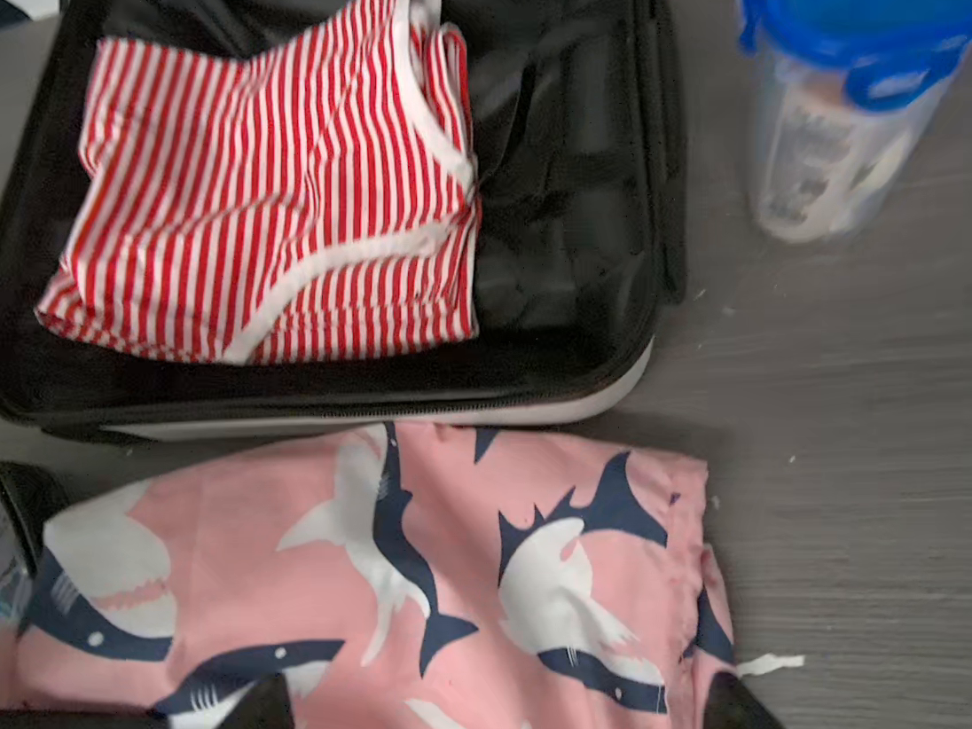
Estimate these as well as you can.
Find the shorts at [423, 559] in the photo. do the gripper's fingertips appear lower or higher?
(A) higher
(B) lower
B
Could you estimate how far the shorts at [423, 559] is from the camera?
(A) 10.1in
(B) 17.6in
A
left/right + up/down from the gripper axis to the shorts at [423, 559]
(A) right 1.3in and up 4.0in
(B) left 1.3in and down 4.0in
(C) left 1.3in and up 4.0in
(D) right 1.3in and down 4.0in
B
